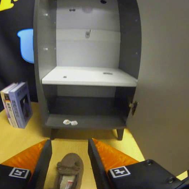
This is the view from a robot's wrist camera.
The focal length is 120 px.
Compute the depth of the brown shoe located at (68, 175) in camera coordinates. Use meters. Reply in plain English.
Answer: The brown shoe located at (68, 175) sits 0.310 m from the camera.
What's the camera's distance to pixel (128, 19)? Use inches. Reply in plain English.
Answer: Pixel (128, 19) is at a depth of 16.6 in.
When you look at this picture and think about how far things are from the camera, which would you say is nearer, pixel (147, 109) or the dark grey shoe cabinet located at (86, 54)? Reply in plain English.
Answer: Looking at pixel (147, 109) and the dark grey shoe cabinet located at (86, 54), the camera sits closer to pixel (147, 109).
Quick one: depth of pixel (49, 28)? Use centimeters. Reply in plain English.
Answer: The depth of pixel (49, 28) is 38.3 cm.
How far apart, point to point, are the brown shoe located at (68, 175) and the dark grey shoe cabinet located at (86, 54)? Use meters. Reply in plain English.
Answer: Straight-line distance, the brown shoe located at (68, 175) to the dark grey shoe cabinet located at (86, 54): 0.634 m.
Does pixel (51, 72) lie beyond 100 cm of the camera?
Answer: no
